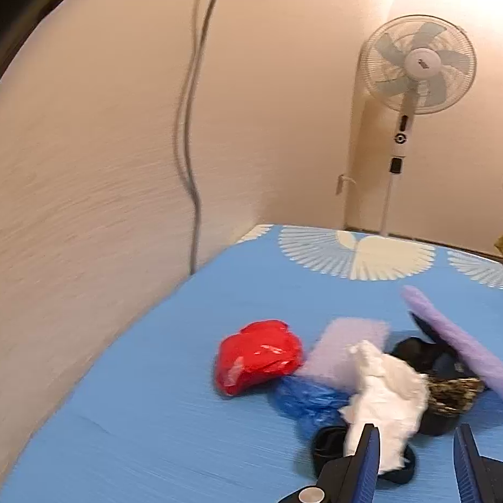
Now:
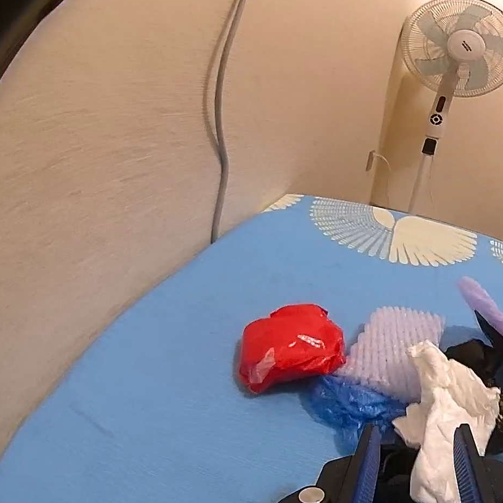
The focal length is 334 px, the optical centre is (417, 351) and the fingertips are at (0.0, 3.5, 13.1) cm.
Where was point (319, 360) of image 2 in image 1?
[279, 364]
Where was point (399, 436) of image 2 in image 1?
[344, 421]
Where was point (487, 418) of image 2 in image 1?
[417, 401]
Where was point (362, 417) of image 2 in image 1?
[314, 408]
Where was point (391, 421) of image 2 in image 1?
[338, 409]
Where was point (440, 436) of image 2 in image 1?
[369, 414]
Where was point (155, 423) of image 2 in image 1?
[148, 424]
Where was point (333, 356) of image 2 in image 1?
[291, 360]
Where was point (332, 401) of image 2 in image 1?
[291, 396]
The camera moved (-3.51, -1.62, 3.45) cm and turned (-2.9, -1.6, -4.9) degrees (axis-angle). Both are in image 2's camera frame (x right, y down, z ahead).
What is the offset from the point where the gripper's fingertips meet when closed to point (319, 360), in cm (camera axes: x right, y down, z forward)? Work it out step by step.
Same point in image 1: (279, 364)
Lens distortion: too large to triangulate
Depth: about 19.8 cm
Right of the camera: about -6.0 cm
Down from the camera: about 0.6 cm
Offset = (right, down, depth) - fingertips = (-6.0, 0.6, 19.8) - (0.0, 3.5, 13.1) = (-6.0, -2.9, 6.7) cm
Is that point where the fingertips would close? no
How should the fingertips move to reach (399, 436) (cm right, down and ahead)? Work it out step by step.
Same point in image 1: (344, 421)
Lens distortion: small
Corrected for the turn = (344, 421) rotated by (2.9, 1.6, 4.9) degrees = (349, 397)
Shift in x = 349 - 399 = -50 px
Pixels from centre = 349 - 417 = -68 px
Depth = (focal length * move right - pixels from centre * move ahead) / shift = (334 * (-3.51) - (-68) * 3.45) / (-50) = (-1172.34 - (-234.6)) / (-50) = -937.74 / (-50) = 18.8 cm
Right of the camera: about -1.1 cm
Down from the camera: about 4.9 cm
Offset = (right, down, depth) - fingertips = (-1.1, 4.9, 18.8) - (0.0, 3.5, 13.1) = (-1.1, 1.4, 5.7) cm
Is that point where the fingertips would close? no
